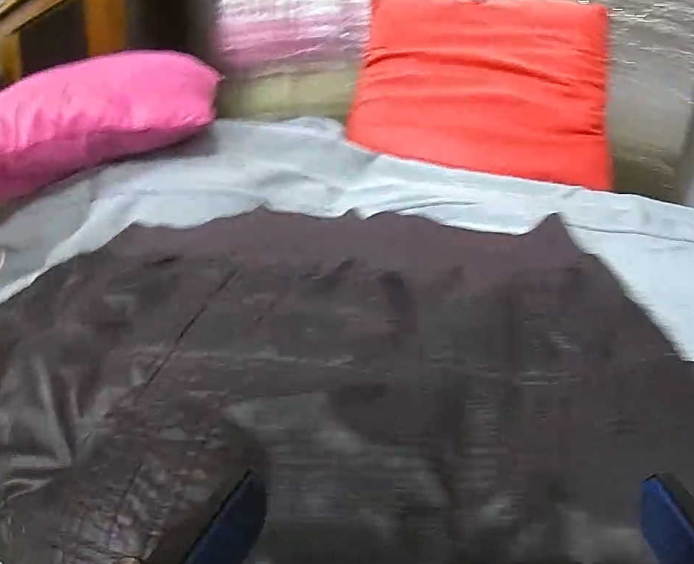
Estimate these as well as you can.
How far would I have to move to get from the spot at pixel [477, 365] to the spot at pixel [504, 69] in a straight line in cm? Answer: 54.5
Checking: how far is the spot at pixel [408, 183] from my camera right now in cm? Answer: 50.8
What's the z-distance of the spot at pixel [504, 69] from the camera in cm? Answer: 59.6
Of the spot at pixel [487, 376] and the spot at pixel [297, 25], which is a longer way from the camera? Answer: spot at pixel [297, 25]
Tell me the distance from the viewpoint to the spot at pixel [677, 124]. Report lengths in cm. Answer: 63.1
Is the spot at pixel [531, 64] in front of the spot at pixel [477, 365], as seen from the camera? Answer: No
